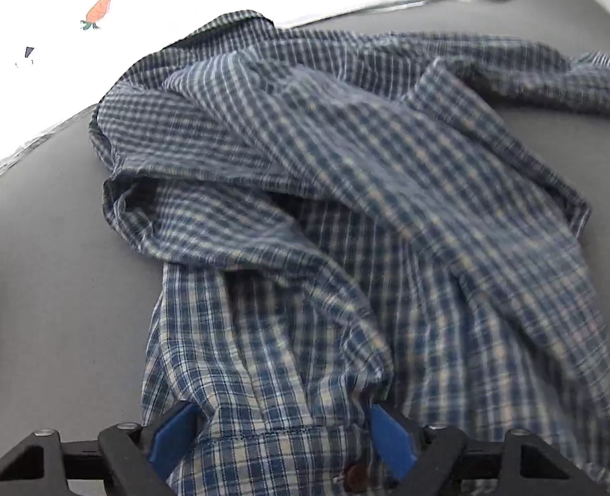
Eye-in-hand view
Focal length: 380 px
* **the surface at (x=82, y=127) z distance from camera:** 54.7 centimetres
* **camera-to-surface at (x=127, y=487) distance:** 6.0 centimetres
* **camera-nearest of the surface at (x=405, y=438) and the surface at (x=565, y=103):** the surface at (x=405, y=438)
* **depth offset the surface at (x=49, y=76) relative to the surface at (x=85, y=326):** 15.2 centimetres
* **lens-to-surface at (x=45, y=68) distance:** 43.0 centimetres
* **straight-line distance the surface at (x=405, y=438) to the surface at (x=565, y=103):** 45.4 centimetres
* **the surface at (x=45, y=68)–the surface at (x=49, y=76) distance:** 1.6 centimetres
